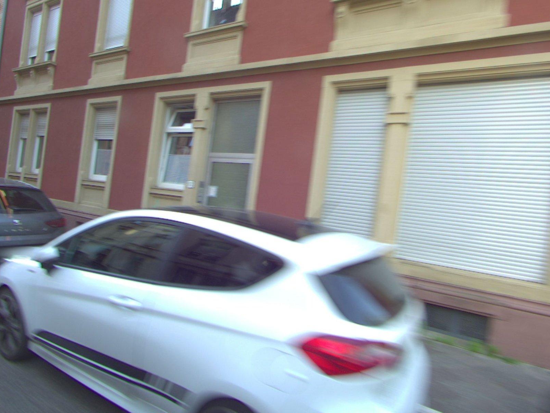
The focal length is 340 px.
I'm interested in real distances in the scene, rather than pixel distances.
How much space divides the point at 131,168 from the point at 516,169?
761cm

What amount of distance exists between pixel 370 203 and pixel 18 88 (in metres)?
12.4

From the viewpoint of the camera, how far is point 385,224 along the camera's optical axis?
16.7 feet

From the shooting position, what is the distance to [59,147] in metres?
9.84

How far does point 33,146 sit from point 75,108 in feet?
8.91

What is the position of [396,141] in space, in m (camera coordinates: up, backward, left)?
(0.94, -5.15, -1.82)

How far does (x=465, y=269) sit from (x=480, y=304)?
0.52 m

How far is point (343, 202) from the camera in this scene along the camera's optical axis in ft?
18.5

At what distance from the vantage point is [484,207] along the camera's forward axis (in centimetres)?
467

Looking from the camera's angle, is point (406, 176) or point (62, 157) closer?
point (406, 176)

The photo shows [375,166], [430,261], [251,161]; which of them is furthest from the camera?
[251,161]

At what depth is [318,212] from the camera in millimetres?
5722

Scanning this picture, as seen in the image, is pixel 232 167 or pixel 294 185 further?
pixel 232 167

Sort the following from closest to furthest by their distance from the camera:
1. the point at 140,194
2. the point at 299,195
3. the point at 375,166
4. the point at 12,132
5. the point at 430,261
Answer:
the point at 430,261
the point at 375,166
the point at 299,195
the point at 140,194
the point at 12,132

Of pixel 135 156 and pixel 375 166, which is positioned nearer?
pixel 375 166

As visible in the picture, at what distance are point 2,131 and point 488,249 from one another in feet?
48.1

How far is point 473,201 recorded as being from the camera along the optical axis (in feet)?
15.5

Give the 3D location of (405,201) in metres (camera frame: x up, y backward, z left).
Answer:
(0.07, -5.16, -1.98)

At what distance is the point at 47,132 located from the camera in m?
10.3

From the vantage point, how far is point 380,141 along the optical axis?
5490 millimetres

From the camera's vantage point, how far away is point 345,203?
5.62 m

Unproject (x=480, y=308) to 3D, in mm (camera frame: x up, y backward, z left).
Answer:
(-1251, -4341, -2625)

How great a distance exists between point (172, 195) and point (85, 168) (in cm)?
356
